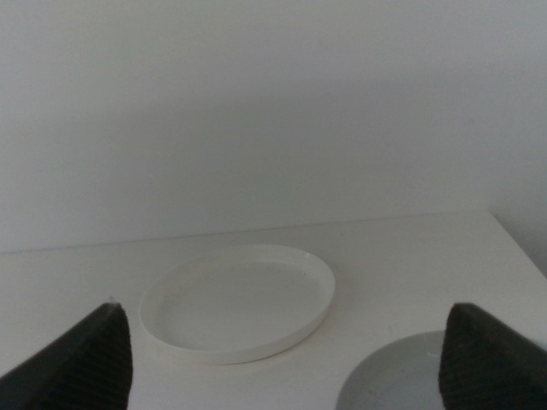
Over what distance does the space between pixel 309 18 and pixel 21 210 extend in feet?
1.408

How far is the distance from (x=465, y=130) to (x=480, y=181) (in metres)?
0.069

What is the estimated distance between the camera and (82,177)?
63.3 centimetres

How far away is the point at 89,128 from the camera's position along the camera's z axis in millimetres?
609

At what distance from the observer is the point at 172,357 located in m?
0.441

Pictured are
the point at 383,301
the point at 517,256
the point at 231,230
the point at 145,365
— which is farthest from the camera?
the point at 231,230

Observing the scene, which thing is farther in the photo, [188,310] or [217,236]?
[217,236]

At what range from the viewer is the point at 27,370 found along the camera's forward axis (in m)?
0.084

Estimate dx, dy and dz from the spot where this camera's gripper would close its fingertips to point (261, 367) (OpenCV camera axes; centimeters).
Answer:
(-1.2, 9.9, 29.9)

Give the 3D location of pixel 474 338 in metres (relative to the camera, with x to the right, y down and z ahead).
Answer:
(0.040, 0.026, 0.104)

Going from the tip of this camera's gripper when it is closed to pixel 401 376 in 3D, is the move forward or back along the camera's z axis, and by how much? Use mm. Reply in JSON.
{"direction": "forward", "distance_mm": 274}

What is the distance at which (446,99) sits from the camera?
598 millimetres

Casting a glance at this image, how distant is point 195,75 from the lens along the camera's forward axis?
58.6 centimetres

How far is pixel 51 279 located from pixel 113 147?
0.172 meters

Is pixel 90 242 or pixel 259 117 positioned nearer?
pixel 259 117

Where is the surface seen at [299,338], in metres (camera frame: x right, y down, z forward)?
(0.022, 0.115, 0.442)

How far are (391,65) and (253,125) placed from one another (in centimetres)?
16.9

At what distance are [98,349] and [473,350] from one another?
73 mm

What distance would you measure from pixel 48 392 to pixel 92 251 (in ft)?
2.033

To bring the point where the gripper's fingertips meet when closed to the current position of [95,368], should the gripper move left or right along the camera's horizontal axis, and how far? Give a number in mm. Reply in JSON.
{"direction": "left", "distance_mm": 36}

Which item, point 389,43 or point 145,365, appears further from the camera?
point 389,43

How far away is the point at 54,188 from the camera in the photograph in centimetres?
64.1

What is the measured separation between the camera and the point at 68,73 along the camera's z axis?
584 mm

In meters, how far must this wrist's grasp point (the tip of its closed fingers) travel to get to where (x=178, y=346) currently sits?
0.357

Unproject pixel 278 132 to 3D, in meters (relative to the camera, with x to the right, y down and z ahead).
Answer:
(0.006, -0.086, 0.614)

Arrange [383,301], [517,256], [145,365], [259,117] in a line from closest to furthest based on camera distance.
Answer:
[145,365] → [383,301] → [517,256] → [259,117]

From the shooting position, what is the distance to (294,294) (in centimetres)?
51.7
